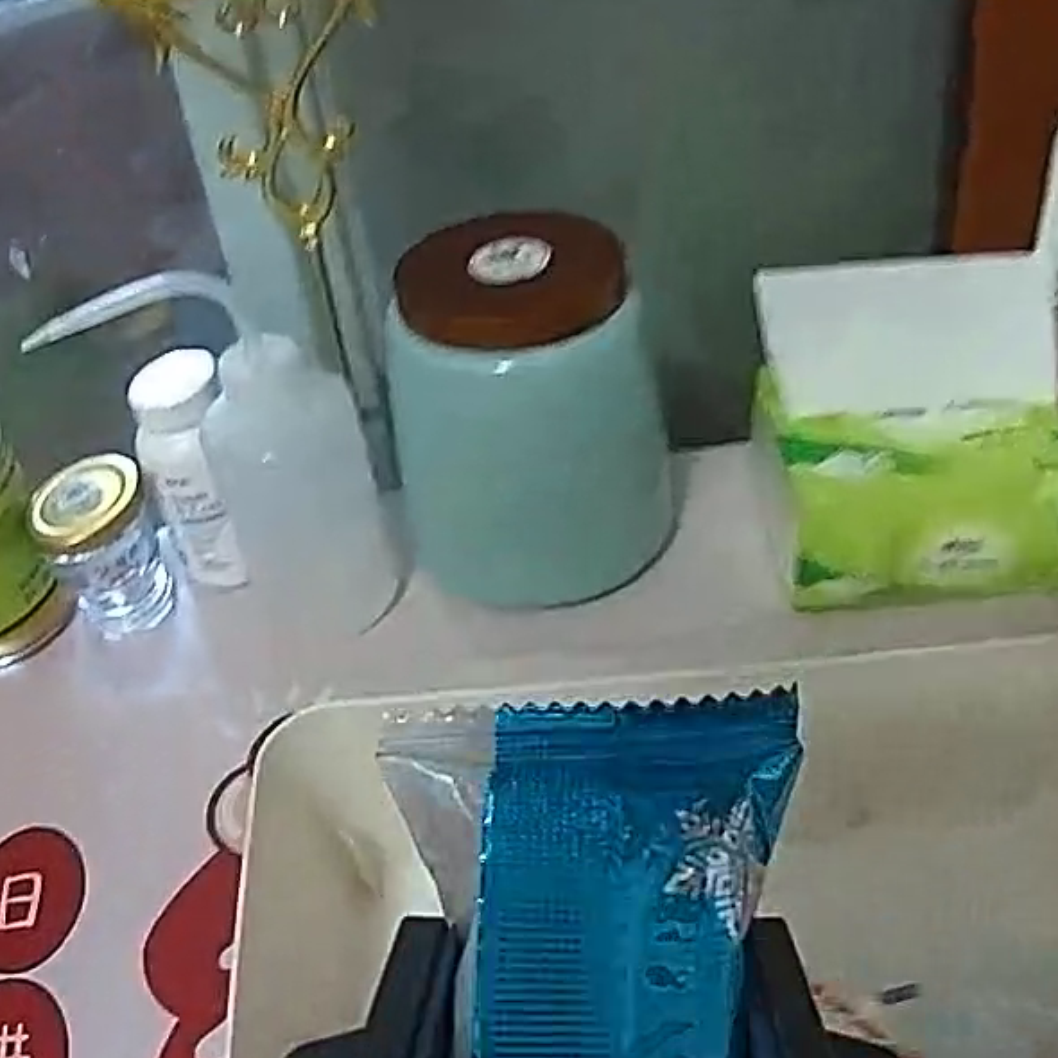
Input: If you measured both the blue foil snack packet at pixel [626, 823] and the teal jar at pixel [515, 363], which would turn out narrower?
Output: The blue foil snack packet.
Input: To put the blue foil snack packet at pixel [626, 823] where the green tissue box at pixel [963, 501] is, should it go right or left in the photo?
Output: Right.
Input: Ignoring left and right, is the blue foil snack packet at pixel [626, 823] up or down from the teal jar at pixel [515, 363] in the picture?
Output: Down.
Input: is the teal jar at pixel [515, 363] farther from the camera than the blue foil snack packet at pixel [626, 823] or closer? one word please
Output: Farther.
